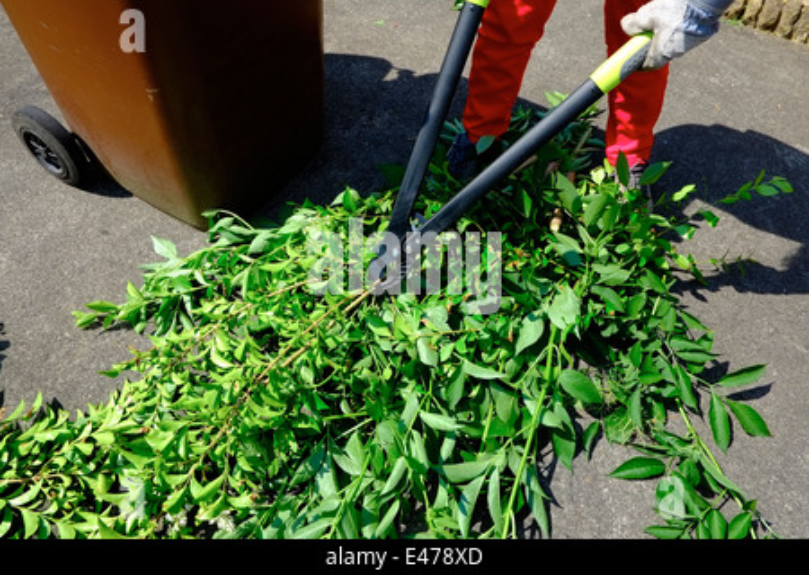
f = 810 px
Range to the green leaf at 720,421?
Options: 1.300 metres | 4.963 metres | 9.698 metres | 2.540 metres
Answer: 1.300 metres
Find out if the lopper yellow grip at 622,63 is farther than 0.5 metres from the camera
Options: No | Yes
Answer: Yes
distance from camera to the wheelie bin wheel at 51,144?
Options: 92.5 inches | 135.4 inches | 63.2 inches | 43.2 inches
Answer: 63.2 inches
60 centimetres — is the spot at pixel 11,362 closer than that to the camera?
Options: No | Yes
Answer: No
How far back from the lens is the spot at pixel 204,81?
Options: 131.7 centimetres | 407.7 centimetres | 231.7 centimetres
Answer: 131.7 centimetres
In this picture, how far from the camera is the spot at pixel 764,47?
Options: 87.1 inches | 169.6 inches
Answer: 87.1 inches
